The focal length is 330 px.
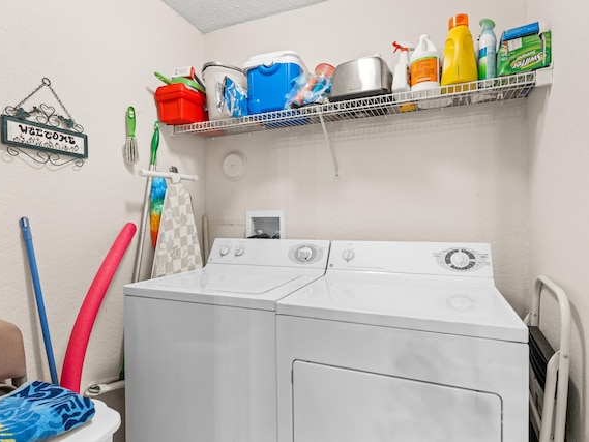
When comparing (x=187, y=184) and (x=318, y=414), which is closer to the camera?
(x=318, y=414)

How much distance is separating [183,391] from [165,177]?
1.13 metres

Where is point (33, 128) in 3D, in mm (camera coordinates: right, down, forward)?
(-1060, -375, 1368)

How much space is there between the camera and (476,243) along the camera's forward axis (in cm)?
148

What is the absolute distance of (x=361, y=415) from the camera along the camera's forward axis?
1.02m

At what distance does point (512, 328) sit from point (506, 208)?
945mm

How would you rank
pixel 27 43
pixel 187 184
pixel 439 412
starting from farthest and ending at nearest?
pixel 187 184 > pixel 27 43 > pixel 439 412

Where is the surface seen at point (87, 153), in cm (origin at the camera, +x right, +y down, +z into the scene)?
(-98, -32, 158)

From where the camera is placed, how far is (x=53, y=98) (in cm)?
145

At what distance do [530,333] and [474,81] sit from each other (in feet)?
3.52

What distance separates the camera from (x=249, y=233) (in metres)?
2.19

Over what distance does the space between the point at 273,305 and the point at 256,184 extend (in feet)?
3.86

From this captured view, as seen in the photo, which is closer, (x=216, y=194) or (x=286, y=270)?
(x=286, y=270)

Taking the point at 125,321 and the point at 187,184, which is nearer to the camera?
the point at 125,321

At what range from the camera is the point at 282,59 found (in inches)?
68.9

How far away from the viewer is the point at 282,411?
115 centimetres

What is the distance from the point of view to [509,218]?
159cm

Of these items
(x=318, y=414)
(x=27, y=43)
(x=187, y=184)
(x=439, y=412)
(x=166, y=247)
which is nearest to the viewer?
(x=439, y=412)

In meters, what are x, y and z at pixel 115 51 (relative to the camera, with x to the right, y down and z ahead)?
(-0.92, -0.88, 1.72)

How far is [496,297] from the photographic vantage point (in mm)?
1192

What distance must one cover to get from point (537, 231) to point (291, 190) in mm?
1311

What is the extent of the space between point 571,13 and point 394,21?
0.97m

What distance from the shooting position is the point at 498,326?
34.4 inches
